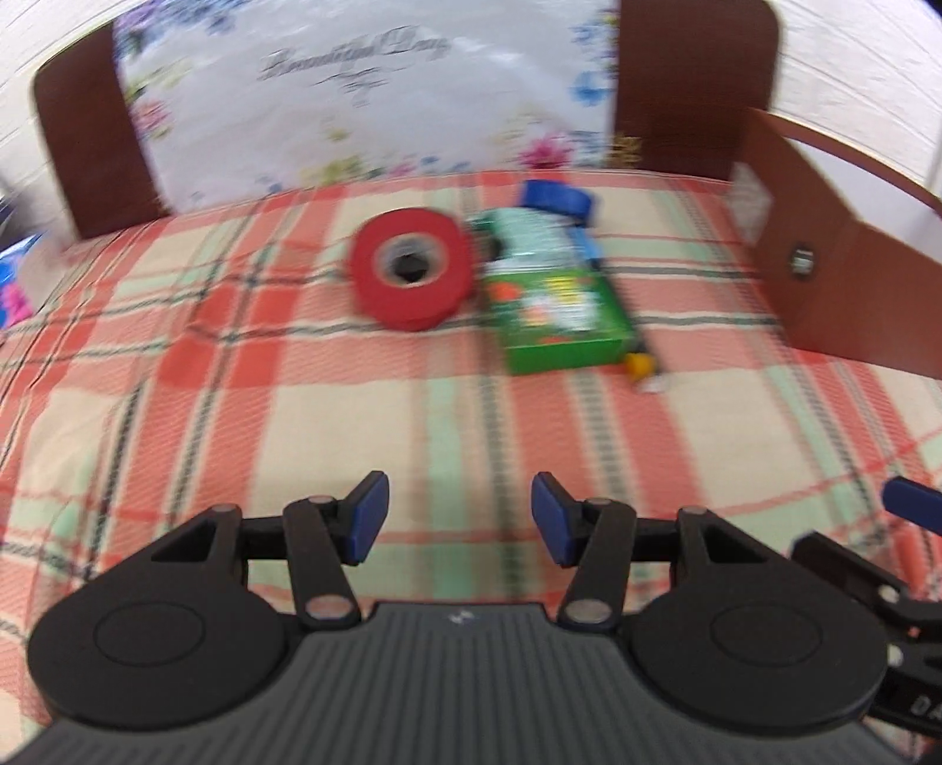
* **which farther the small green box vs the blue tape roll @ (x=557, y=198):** The blue tape roll.
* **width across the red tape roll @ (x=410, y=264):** 6.4 cm.
